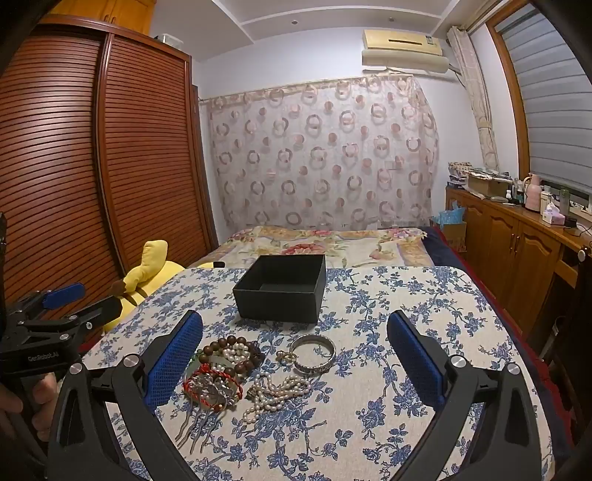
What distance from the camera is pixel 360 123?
1849 mm

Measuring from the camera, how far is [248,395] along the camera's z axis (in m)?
0.22

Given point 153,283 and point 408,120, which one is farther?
point 408,120

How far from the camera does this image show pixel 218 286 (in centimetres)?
46.9

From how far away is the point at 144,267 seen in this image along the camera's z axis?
2.139 feet

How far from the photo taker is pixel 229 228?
8.195 feet

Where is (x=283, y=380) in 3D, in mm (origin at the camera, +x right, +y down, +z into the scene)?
(-13, 153, 234)

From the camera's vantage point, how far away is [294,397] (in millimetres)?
215

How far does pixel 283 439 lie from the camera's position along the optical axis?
165 mm

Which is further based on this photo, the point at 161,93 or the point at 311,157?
the point at 311,157

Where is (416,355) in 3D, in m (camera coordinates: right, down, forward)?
(0.049, 0.043, 0.076)

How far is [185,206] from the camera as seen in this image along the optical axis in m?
1.26

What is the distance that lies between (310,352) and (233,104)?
2461mm

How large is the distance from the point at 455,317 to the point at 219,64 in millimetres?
2909

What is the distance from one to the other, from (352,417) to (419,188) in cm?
221.4

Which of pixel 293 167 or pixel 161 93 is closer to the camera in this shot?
pixel 161 93

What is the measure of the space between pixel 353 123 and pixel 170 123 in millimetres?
1588
